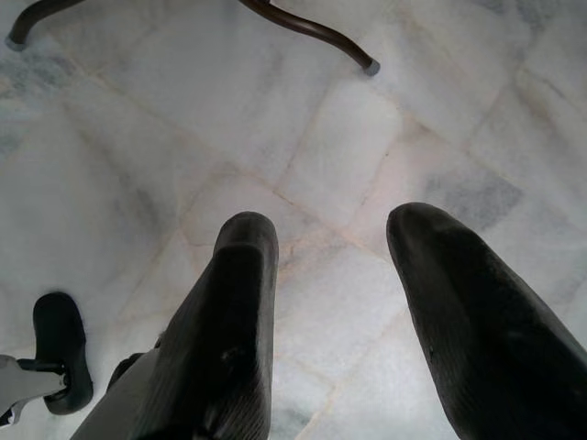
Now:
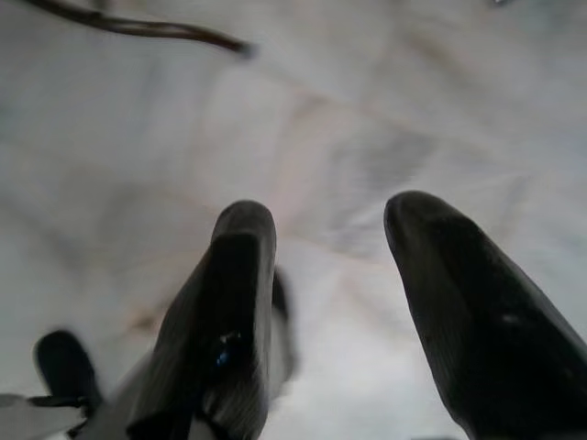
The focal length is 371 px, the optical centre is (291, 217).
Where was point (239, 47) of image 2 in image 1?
[368, 61]
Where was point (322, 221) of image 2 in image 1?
hidden
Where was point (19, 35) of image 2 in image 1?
out of view
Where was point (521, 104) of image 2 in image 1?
out of view
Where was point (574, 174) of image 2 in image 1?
out of view
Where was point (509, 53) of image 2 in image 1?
out of view
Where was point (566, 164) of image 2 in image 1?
out of view
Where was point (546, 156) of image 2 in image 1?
out of view
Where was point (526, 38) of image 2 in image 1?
out of view
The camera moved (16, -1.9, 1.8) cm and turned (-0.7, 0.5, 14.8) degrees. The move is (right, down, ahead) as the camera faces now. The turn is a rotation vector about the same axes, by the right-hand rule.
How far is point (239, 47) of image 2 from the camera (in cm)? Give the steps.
Same point in image 1: (368, 61)
Lens distortion: small
Corrected for the turn = (368, 61) rotated by (0.7, -0.5, -14.8) degrees = (322, 42)
Disparity in x = 322 - 239 = 83 px
Pixels from centre = 322 - 291 = 31 px
Depth = (focal length · move right - pixels from centre · move ahead) / disparity = (371 · 16 - 31 · 1.8) / 83 = (5936 - 55.8) / 83 = 5880.2 / 83 = 70.8 cm
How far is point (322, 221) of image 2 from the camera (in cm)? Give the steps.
Same point in image 1: hidden, so can't triangulate
Depth ≈ 67.2 cm
